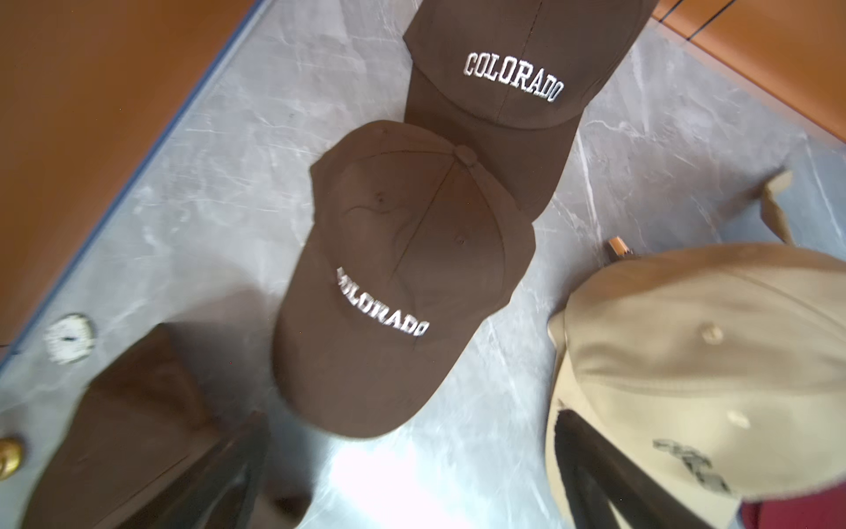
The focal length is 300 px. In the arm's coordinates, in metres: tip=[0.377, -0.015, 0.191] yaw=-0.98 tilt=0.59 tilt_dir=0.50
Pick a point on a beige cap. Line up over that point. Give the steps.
Beige cap: pixel (703, 337)
Where the gripper would land: (403, 348)
Gap right in the image: about 0.175 m
Gap up in the image: about 0.016 m
Image right, in the arm's axes = (cos(yaw), sin(yaw)) = (cos(-0.98), sin(-0.98)) = (0.557, -0.830)
Image up, in the arm's axes = (-sin(yaw), cos(yaw)) = (0.830, 0.557)
Move = gap right * image right + gap up * image up = 0.175 * (0.557, -0.830) + 0.016 * (0.830, 0.557) = (0.111, -0.136) m
Target = tip + move = (0.377, -0.015) + (0.111, -0.136) = (0.488, -0.151) m
Length of the move = sqrt(0.111^2 + (-0.136)^2) = 0.176 m
Already lined up (within 0.02 m)? 0.176 >= 0.02, so no
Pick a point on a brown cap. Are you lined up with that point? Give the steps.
Brown cap: pixel (418, 250)
Where the gripper would land: (403, 348)
Gap right in the image: about 0.007 m
Gap up in the image: about 0.064 m
Image right, in the arm's axes = (cos(yaw), sin(yaw)) = (cos(-0.98), sin(-0.98)) = (0.557, -0.830)
Image up, in the arm's axes = (-sin(yaw), cos(yaw)) = (0.830, 0.557)
Move = gap right * image right + gap up * image up = 0.007 * (0.557, -0.830) + 0.064 * (0.830, 0.557) = (0.057, 0.030) m
Target = tip + move = (0.377, -0.015) + (0.057, 0.030) = (0.434, 0.015) m
Length of the move = sqrt(0.057^2 + 0.030^2) = 0.064 m
Lined up (within 0.02 m)? 0.064 >= 0.02, so no
